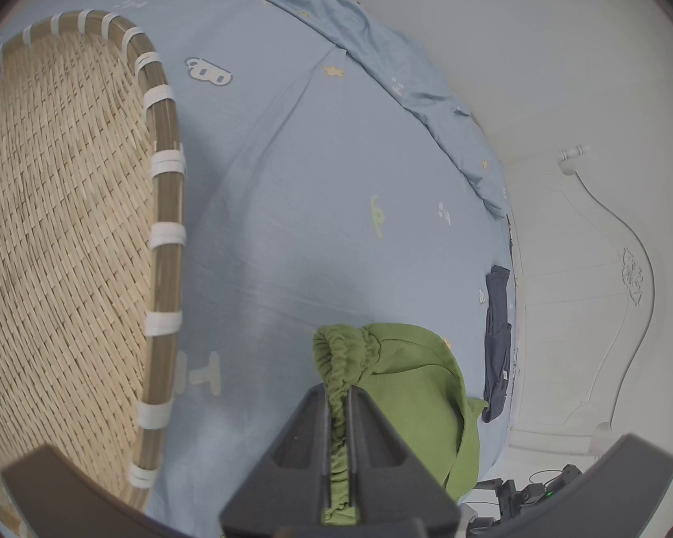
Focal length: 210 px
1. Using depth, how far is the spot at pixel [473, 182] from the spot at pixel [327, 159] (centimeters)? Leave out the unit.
56.2
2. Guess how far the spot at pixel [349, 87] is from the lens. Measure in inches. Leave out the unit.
10.2
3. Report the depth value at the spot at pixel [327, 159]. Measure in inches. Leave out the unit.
8.0
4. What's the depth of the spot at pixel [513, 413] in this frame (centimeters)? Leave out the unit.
57.9
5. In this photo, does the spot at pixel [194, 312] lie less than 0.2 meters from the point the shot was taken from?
Yes.
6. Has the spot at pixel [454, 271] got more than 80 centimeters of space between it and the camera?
No.
